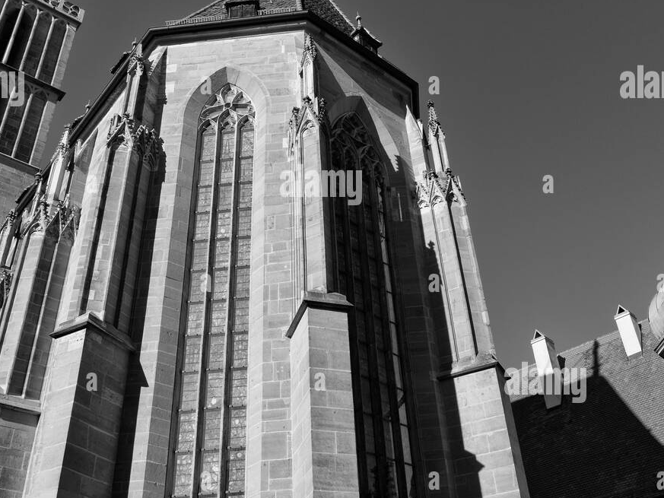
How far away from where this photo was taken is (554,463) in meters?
23.0

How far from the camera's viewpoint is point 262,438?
34.7ft

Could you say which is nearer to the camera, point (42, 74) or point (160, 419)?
point (160, 419)

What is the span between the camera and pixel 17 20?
37155 mm

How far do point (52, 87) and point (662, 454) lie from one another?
30.8 meters

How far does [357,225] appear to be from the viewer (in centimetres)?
1429

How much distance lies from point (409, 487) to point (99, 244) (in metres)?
6.34

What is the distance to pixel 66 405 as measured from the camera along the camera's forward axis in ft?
33.7

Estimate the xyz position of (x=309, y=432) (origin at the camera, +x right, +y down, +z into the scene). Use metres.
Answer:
(-0.28, 2.27, 9.27)

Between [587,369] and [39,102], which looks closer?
[587,369]

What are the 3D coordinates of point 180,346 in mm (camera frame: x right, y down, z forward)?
(-2451, 1573, 12042)

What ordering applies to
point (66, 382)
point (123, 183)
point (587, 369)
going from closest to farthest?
point (66, 382) < point (123, 183) < point (587, 369)

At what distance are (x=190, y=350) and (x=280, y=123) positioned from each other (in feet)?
16.2

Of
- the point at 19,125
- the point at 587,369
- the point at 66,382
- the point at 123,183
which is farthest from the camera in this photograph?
the point at 19,125

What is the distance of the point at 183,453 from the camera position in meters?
11.0

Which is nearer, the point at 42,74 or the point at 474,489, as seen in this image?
the point at 474,489

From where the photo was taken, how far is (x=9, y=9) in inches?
1469

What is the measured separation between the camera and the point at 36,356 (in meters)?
12.9

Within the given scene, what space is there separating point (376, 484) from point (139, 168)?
275 inches

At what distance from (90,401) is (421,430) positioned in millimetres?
5294

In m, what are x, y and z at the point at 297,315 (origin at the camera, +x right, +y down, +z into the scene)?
(-0.49, 0.94, 10.64)

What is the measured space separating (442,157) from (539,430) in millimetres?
12994

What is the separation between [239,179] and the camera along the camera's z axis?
14.3 meters
